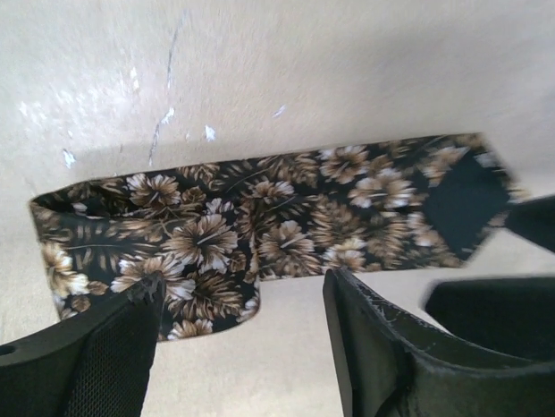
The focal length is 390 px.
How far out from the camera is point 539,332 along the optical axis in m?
0.103

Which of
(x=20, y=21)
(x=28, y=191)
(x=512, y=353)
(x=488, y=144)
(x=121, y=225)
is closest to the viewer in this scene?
(x=512, y=353)

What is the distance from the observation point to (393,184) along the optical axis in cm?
21.1

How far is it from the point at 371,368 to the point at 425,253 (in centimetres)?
14.3

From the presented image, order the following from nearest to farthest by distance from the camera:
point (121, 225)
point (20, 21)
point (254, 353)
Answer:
point (121, 225)
point (20, 21)
point (254, 353)

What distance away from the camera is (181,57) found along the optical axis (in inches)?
7.17

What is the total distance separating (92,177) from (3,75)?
0.059 metres

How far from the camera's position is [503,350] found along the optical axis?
0.111m

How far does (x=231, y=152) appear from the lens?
19.7 cm

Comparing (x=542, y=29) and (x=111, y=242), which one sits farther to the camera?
(x=542, y=29)

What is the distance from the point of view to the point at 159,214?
194 millimetres

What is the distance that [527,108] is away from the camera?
0.210 meters

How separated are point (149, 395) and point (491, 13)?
286 mm

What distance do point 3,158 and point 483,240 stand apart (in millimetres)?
264

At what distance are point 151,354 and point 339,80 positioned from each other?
5.91 inches

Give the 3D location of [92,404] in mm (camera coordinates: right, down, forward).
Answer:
(-42, 44, 84)

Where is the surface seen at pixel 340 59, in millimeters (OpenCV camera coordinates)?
(31, -74, 191)

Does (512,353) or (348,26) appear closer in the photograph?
(512,353)

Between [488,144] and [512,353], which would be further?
[488,144]

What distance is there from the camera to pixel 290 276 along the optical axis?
0.723ft

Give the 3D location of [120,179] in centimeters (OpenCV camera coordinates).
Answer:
(-7.9, -1.5, 19.2)

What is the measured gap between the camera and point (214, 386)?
0.237 meters

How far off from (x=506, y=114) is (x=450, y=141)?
33mm
